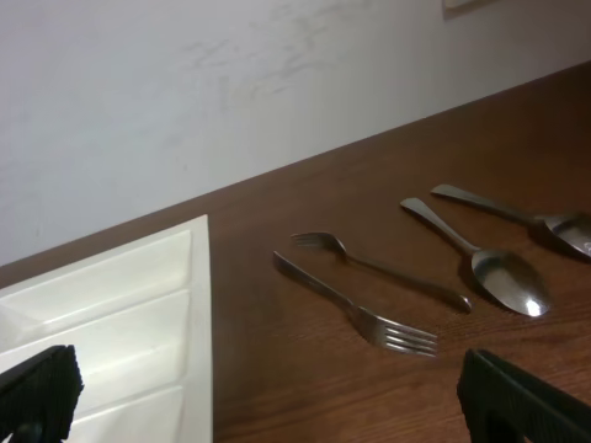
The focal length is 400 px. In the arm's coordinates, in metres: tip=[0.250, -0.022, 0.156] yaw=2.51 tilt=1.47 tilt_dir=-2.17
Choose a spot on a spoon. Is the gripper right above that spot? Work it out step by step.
Spoon: at (507, 277)
Where the gripper would land: below the picture
Offset right in the picture ≈ 0.136 m
Offset up in the picture ≈ 0.165 m
Picture right, in the arm's axes = (cos(yaw), sin(yaw)) = (cos(2.51), sin(2.51)) = (-0.807, 0.590)
Picture up, in the arm's axes = (-sin(yaw), cos(yaw)) = (-0.590, -0.807)
Move = offset right * picture right + offset up * picture up = 0.136 * (-0.807, 0.590) + 0.165 * (-0.590, -0.807) = (-0.207, -0.053) m
New position = tip + move = (0.250, -0.022) + (-0.207, -0.053) = (0.043, -0.075) m
Length of the move = sqrt((-0.207)^2 + (-0.053)^2) = 0.214 m
Lined up (within 0.02 m)? 0.214 >= 0.02, so no
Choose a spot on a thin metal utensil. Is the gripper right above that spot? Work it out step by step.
Thin metal utensil: at (393, 336)
Where the gripper would land: below the picture
Offset right in the picture ≈ 0.045 m
Offset up in the picture ≈ 0.144 m
Picture right, in the arm's axes = (cos(yaw), sin(yaw)) = (cos(2.51), sin(2.51)) = (-0.807, 0.590)
Picture up, in the arm's axes = (-sin(yaw), cos(yaw)) = (-0.590, -0.807)
Move = offset right * picture right + offset up * picture up = 0.045 * (-0.807, 0.590) + 0.144 * (-0.590, -0.807) = (-0.121, -0.090) m
New position = tip + move = (0.250, -0.022) + (-0.121, -0.090) = (0.129, -0.112) m
Length of the move = sqrt((-0.121)^2 + (-0.090)^2) = 0.151 m
Lined up (within 0.02 m)? 0.151 >= 0.02, so no
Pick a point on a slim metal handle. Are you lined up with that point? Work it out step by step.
Slim metal handle: at (414, 204)
Where the gripper would land: below the picture
Offset right in the picture ≈ 0.110 m
Offset up in the picture ≈ 0.306 m
Picture right, in the arm's axes = (cos(yaw), sin(yaw)) = (cos(2.51), sin(2.51)) = (-0.807, 0.590)
Picture up, in the arm's axes = (-sin(yaw), cos(yaw)) = (-0.590, -0.807)
Move = offset right * picture right + offset up * picture up = 0.110 * (-0.807, 0.590) + 0.306 * (-0.590, -0.807) = (-0.269, -0.182) m
New position = tip + move = (0.250, -0.022) + (-0.269, -0.182) = (-0.019, -0.204) m
Length of the move = sqrt((-0.269)^2 + (-0.182)^2) = 0.325 m
Lined up (within 0.02 m)? 0.325 >= 0.02, so no
